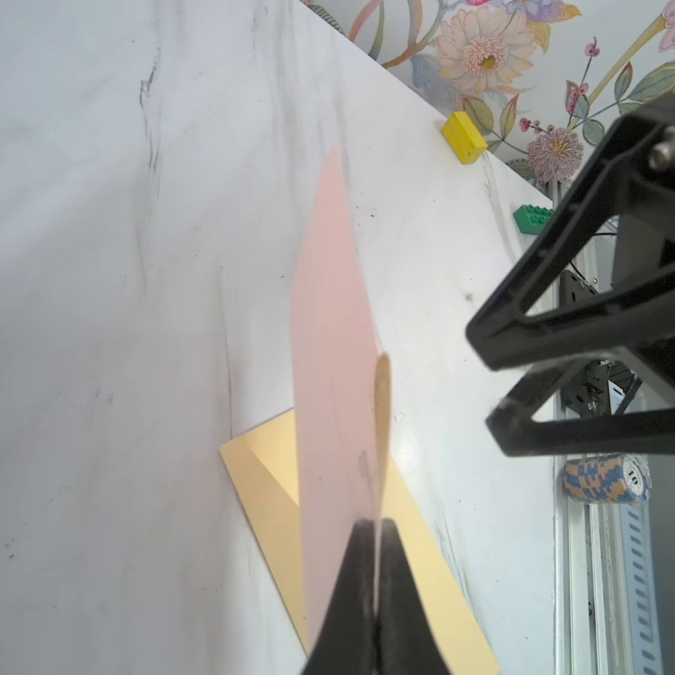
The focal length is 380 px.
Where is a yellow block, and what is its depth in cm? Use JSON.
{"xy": [464, 136], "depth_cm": 51.8}
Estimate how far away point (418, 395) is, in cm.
33.3
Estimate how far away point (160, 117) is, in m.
0.33
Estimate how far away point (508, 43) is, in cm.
53.9
